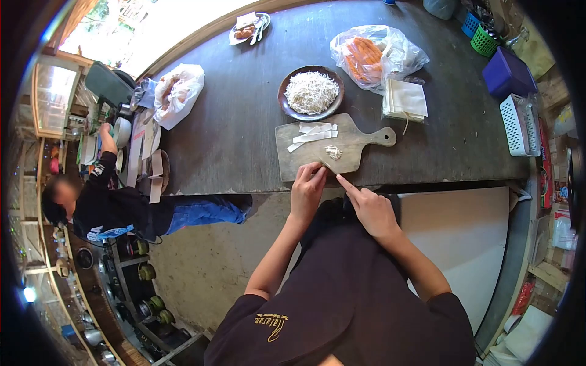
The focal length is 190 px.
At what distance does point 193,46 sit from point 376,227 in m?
1.148

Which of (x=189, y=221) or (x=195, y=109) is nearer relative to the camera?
(x=195, y=109)

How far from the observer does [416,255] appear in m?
0.308

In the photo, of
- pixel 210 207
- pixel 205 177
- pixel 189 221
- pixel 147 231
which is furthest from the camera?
pixel 210 207

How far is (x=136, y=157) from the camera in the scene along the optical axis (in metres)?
0.766

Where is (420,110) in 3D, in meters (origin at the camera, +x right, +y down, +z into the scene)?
(0.320, -0.201, 0.375)

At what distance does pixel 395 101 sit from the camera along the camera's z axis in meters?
0.392

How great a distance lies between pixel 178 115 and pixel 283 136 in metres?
0.504

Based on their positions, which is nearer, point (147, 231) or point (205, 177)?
point (205, 177)

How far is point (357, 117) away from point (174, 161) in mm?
713

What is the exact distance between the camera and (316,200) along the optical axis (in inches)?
17.43

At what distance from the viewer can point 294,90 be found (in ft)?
1.598

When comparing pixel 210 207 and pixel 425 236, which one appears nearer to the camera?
pixel 425 236

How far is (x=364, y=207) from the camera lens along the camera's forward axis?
369mm

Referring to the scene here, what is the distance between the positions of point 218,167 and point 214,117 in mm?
190

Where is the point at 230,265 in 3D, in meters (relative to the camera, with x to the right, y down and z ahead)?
(-0.658, 0.785, 1.697)

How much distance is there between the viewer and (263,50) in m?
0.549

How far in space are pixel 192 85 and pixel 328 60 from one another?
48.1 centimetres

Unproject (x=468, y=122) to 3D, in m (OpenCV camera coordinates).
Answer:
(0.522, -0.200, 0.360)

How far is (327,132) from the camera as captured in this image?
1.549 ft

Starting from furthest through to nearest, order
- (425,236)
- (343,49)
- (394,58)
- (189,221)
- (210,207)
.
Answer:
(210,207) → (189,221) → (425,236) → (343,49) → (394,58)

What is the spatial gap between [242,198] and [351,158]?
1298 millimetres

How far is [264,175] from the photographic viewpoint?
539mm
